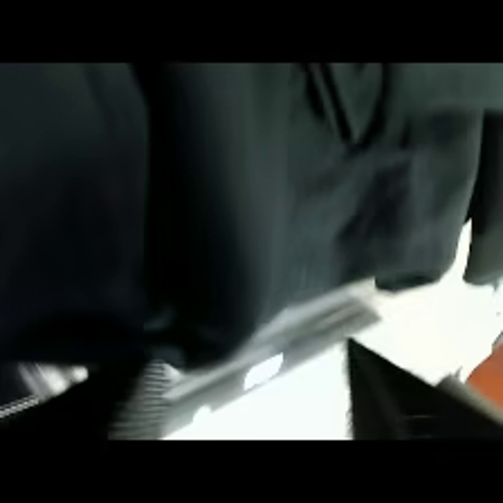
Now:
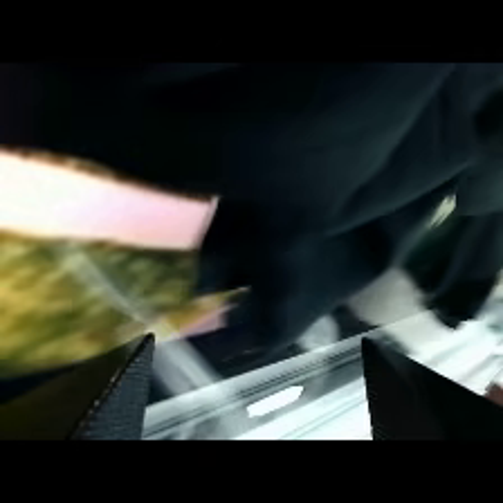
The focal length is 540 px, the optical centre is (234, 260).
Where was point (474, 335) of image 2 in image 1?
[445, 297]
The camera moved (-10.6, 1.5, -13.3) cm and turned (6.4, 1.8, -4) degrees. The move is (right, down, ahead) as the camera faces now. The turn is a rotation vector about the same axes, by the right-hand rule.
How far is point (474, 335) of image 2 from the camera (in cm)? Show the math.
Same point in image 1: (445, 297)
Lens distortion: small
Corrected for the turn = (445, 297) rotated by (-6.4, -1.8, 4) degrees = (424, 372)
Disparity in x = 424 − 474 = -50 px
Pixels from centre = 424 − 234 = 190 px
Depth = (focal length × move right − pixels from centre × move ahead) / disparity = (540 × (-10.6) − 190 × (-13.3)) / (-50) = (-5724 − (-2527)) / (-50) = -3197 / (-50) = 63.9 cm
